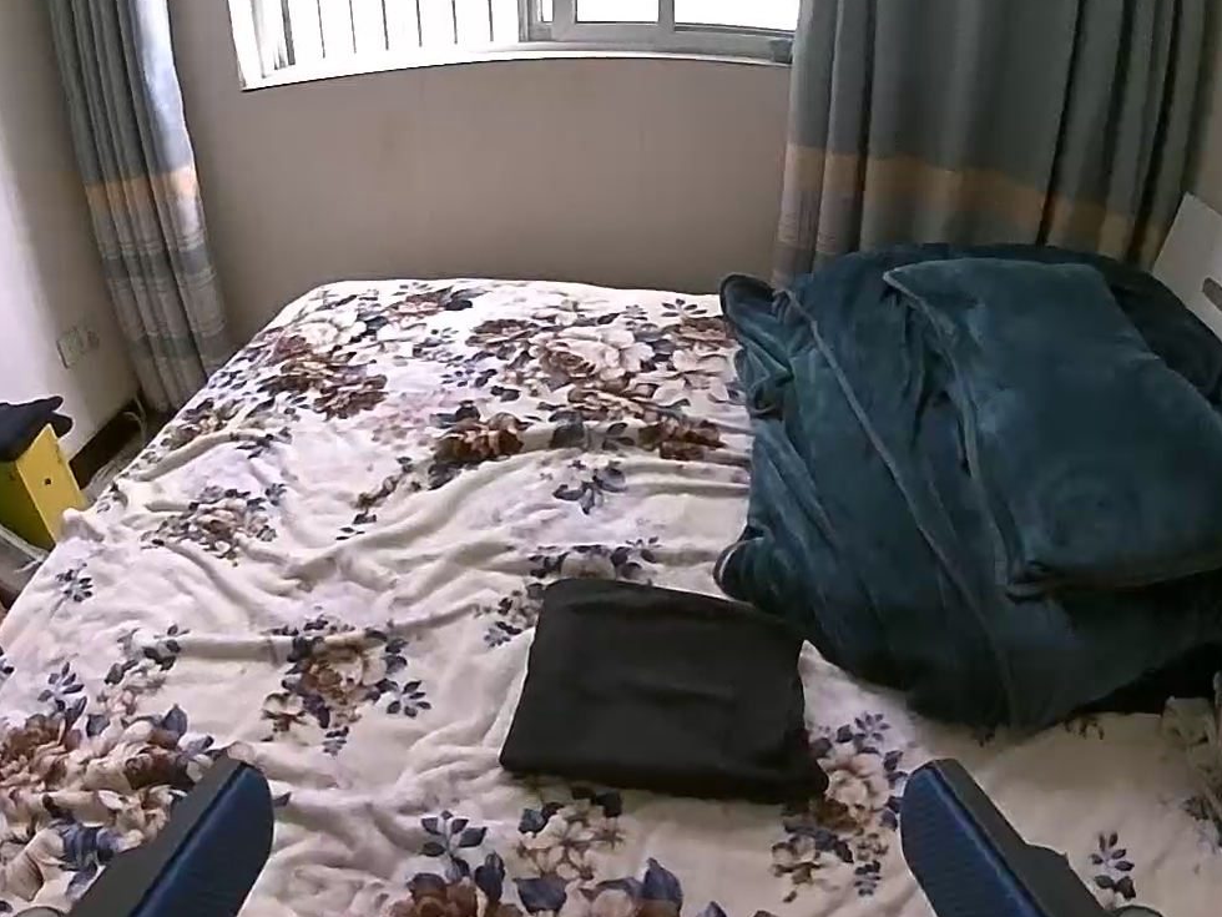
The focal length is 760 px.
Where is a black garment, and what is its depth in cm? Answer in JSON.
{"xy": [661, 691], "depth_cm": 79.4}
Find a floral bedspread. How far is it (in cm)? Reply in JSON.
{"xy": [353, 567], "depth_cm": 95.2}
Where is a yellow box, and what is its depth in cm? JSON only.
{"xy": [29, 479], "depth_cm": 145.3}
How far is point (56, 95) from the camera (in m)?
1.458
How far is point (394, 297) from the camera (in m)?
1.560
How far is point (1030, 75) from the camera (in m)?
1.134
